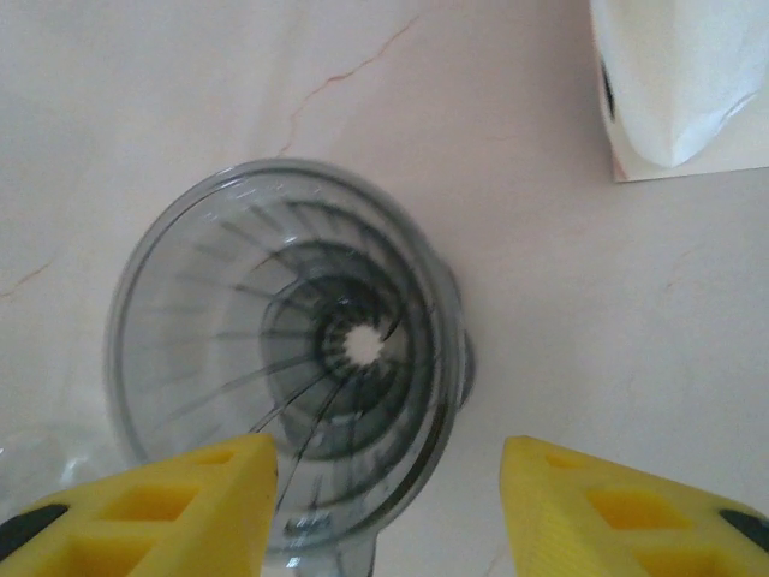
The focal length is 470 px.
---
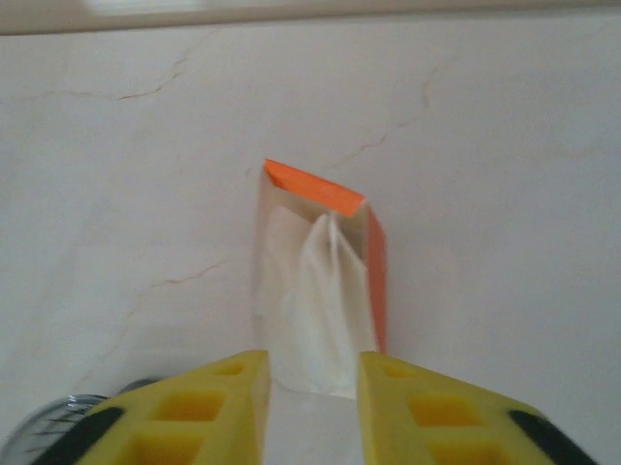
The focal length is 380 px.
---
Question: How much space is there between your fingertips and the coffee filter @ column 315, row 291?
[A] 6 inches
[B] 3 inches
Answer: B

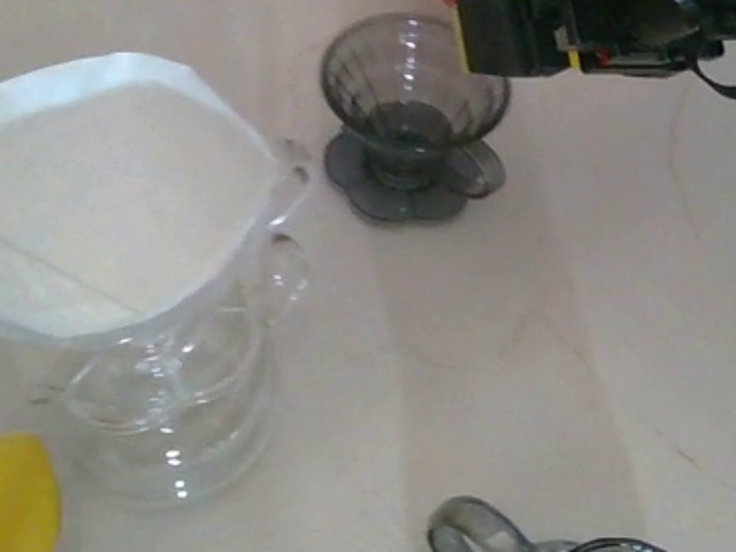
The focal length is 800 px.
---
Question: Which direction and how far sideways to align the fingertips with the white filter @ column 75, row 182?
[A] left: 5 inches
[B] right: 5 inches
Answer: A

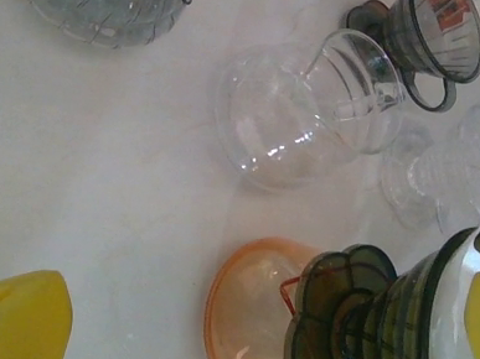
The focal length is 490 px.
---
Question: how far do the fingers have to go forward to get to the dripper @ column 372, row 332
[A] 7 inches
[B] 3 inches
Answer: B

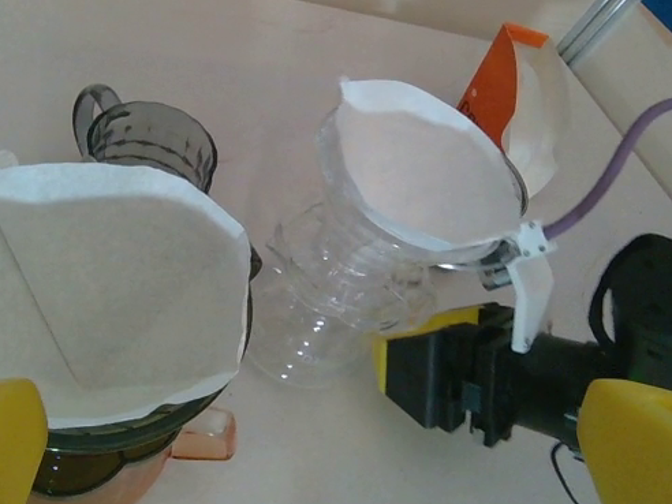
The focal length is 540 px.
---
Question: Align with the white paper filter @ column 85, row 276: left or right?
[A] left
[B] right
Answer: A

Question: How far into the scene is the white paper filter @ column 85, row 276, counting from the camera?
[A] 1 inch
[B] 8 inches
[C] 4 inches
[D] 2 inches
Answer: B

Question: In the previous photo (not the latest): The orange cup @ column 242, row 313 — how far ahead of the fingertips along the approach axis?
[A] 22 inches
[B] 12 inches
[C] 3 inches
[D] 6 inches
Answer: D

